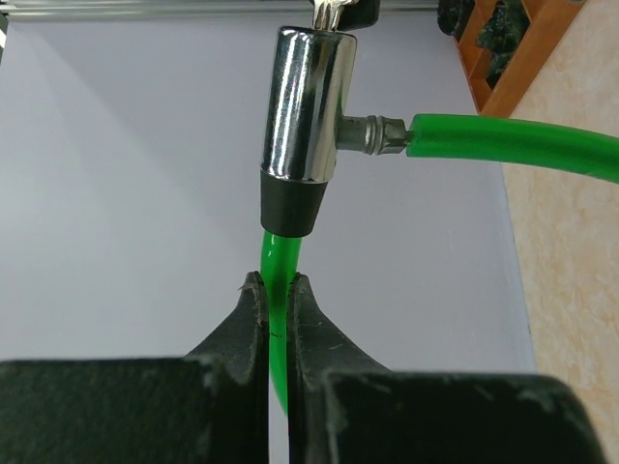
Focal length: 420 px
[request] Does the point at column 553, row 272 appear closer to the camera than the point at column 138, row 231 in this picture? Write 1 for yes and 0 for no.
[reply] 1
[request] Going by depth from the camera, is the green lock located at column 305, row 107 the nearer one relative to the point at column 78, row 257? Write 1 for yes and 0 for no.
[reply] 1
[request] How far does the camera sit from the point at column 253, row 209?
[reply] Around 72.8 centimetres
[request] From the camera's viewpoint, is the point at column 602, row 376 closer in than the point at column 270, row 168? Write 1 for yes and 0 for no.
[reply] 0
